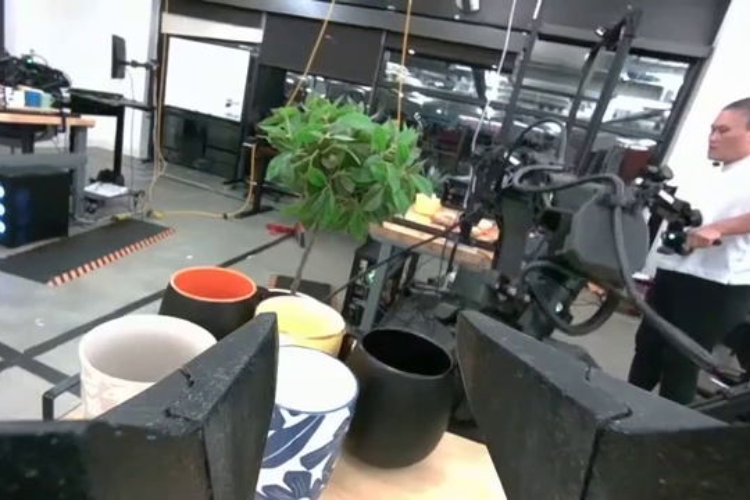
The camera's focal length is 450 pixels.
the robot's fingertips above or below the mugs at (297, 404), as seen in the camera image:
above
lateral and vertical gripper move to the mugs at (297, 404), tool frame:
left: 3.1 cm, down: 14.3 cm
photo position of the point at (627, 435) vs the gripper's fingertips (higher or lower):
lower
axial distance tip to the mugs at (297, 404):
15.2 cm
